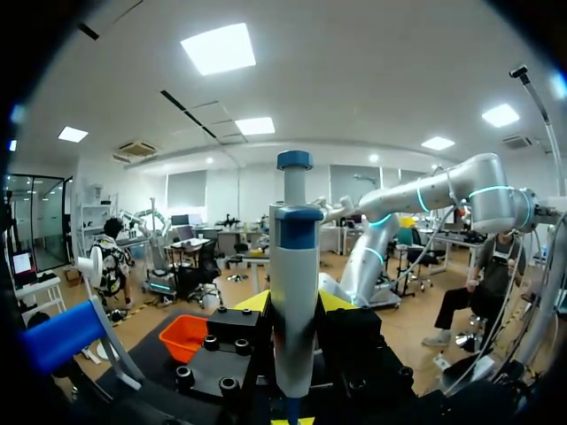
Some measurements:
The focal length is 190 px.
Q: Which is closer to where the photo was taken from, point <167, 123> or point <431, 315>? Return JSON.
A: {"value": "point <431, 315>"}
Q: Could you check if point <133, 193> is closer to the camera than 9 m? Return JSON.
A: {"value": true}
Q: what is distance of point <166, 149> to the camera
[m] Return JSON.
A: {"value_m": 3.22}
